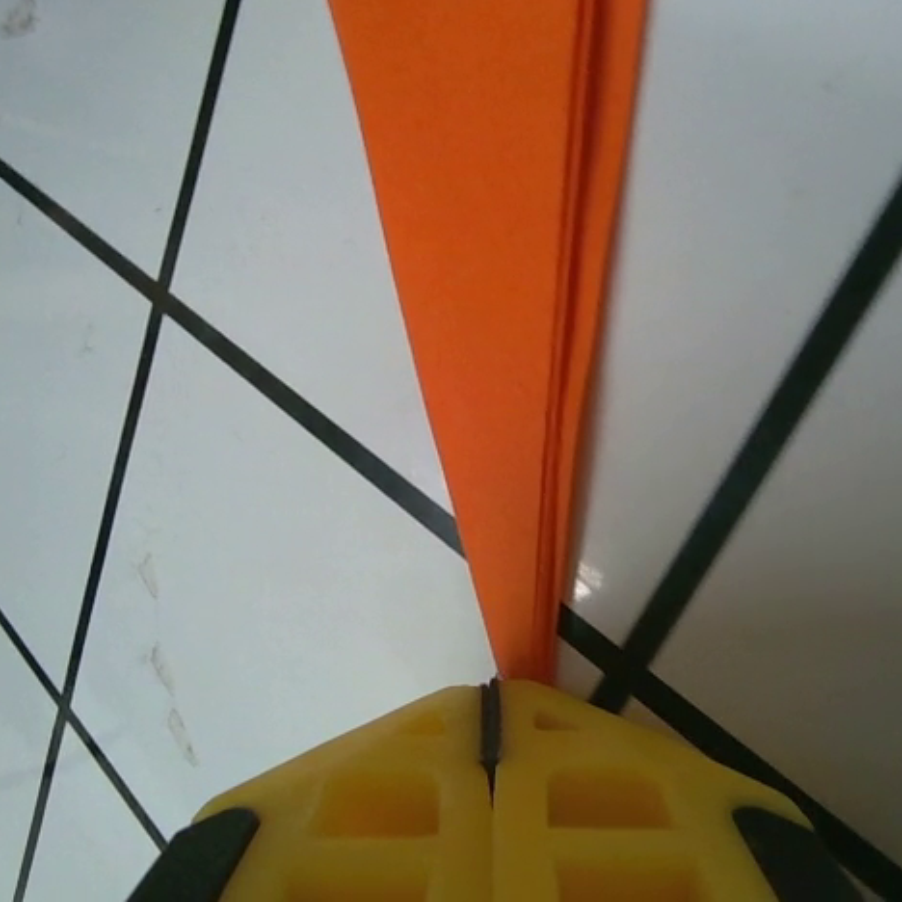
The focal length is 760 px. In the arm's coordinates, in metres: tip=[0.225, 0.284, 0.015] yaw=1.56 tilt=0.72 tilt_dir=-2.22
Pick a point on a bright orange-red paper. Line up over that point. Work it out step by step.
Bright orange-red paper: at (490, 81)
Spot straight below the gripper: (518, 712)
Gap right in the picture ≈ 0.001 m
Gap up in the picture ≈ 0.078 m
Picture right, in the arm's axes = (cos(yaw), sin(yaw)) = (cos(1.56), sin(1.56)) = (0.011, 1.000)
Picture up, in the arm's axes = (-sin(yaw), cos(yaw)) = (-1.000, 0.011)
Move = gap right × picture right + gap up × picture up = 0.001 × (0.011, 1.000) + 0.078 × (-1.000, 0.011) = (-0.078, 0.002) m
New position = tip + move = (0.225, 0.284) + (-0.078, 0.002) = (0.147, 0.286) m
Length of the move = √((-0.078)² + 0.002²) = 0.078 m
Lined up before the move (within 0.02 m)? 0.078 ≥ 0.02, so no
